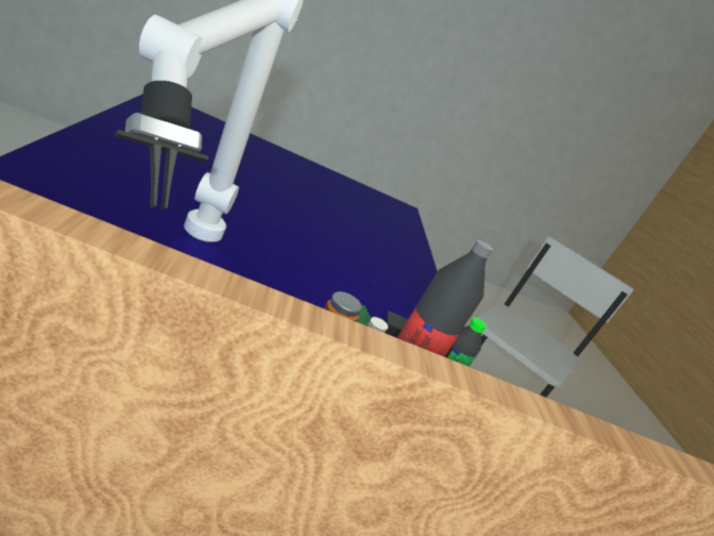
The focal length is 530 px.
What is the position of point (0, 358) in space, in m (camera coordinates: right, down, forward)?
(-0.147, 0.038, 0.217)

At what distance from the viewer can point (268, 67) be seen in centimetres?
93.6

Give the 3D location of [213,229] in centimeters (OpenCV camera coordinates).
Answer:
(-30.3, -8.1, 111.4)

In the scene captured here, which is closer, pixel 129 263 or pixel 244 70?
pixel 129 263

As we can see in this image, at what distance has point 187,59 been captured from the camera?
0.759m

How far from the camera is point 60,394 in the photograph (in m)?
0.225

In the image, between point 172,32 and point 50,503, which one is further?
point 172,32

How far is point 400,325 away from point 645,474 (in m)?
0.830

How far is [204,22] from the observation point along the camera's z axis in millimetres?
786

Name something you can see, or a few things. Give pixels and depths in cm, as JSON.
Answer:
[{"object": "bottle", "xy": [448, 302], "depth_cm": 87.6}]

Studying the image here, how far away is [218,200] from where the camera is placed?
1.086m

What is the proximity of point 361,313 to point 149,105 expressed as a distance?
22.34 inches

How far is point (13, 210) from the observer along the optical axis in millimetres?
191

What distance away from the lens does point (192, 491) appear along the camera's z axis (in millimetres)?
252

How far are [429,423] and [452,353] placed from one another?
0.812 meters

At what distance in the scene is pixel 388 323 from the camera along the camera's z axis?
1.063m

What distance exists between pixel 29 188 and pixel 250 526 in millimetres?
969

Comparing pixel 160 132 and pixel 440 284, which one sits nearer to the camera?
pixel 160 132
